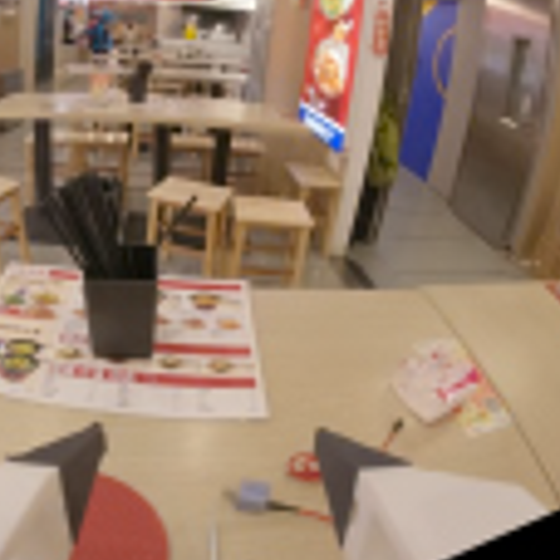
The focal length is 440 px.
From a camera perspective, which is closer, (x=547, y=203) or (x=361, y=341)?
(x=361, y=341)

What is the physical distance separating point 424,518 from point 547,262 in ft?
11.596

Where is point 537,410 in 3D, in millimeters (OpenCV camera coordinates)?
(419, 213, 565)

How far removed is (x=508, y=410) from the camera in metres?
0.564

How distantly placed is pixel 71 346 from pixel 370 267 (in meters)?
2.200

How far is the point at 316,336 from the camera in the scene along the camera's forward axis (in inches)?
25.57

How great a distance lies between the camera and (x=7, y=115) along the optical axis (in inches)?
63.87

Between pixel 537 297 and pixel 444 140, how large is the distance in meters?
3.496

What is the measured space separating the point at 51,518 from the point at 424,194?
14.235ft

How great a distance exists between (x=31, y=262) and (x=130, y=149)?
1053mm

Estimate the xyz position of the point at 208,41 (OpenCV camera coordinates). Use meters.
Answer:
(-0.915, -3.407, 5.421)

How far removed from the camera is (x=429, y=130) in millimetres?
4118

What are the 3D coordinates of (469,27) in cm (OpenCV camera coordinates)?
(192.4, -228.4, 325.4)

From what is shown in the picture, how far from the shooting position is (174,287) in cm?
68.3

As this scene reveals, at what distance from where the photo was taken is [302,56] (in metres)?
2.596

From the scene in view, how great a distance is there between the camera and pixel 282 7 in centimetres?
239.3

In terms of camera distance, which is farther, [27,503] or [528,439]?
[528,439]

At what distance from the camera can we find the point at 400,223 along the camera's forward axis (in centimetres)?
326.1

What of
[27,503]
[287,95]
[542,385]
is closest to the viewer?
[27,503]

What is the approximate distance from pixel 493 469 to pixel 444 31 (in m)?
4.397

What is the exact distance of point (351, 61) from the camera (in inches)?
77.70

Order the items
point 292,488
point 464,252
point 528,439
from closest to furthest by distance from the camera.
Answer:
point 292,488 → point 528,439 → point 464,252

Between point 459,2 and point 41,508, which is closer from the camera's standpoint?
point 41,508
